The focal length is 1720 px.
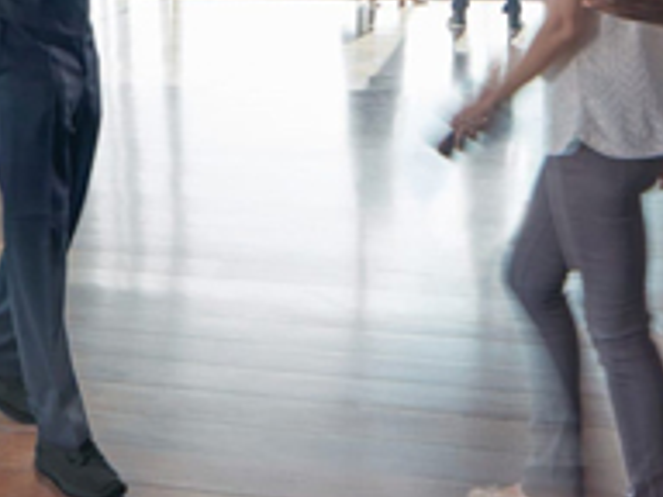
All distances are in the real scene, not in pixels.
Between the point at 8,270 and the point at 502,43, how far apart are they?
838 cm

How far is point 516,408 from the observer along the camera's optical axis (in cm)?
397

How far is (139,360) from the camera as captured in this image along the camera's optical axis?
4.27 m

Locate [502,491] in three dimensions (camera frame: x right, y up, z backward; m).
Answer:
(0.32, -0.46, -3.33)

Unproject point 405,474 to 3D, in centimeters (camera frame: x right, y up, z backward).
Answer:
(15, -46, -355)

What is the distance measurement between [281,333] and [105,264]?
92 centimetres

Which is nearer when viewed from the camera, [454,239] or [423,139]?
[454,239]

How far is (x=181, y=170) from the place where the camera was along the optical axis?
676 cm

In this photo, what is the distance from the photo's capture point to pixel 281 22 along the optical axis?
12605 mm

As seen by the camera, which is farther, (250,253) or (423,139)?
(423,139)

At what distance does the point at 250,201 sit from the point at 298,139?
4.52 ft

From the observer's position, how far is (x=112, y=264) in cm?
524

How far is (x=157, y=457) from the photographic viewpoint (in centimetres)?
361

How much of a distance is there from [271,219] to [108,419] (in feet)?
7.10

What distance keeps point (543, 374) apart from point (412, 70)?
6.84m

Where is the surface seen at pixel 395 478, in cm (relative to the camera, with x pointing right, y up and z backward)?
(13, -46, -353)

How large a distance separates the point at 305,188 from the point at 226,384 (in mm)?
2449

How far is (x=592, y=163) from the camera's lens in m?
2.81

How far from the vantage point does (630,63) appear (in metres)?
2.79

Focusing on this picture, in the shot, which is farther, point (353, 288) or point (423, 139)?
point (423, 139)

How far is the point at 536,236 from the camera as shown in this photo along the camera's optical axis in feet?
10.0
